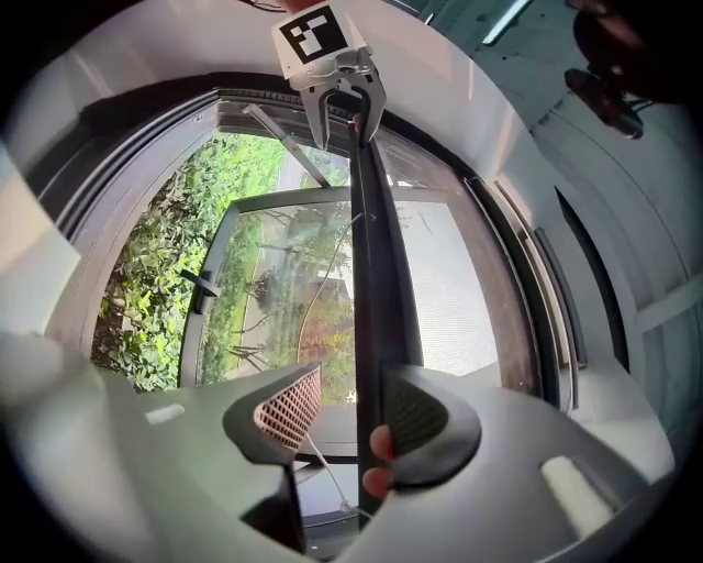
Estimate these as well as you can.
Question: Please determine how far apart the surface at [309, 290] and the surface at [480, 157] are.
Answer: Just about 661 millimeters.

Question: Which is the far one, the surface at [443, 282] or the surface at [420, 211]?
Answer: I'd go with the surface at [420, 211].

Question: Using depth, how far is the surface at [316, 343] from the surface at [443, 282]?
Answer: 340 millimeters or so.

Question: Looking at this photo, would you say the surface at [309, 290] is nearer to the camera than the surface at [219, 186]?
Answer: yes

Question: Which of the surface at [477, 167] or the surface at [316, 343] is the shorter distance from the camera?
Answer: Should be the surface at [316, 343].

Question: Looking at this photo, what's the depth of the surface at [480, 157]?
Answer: Somewhere near 378 millimeters.

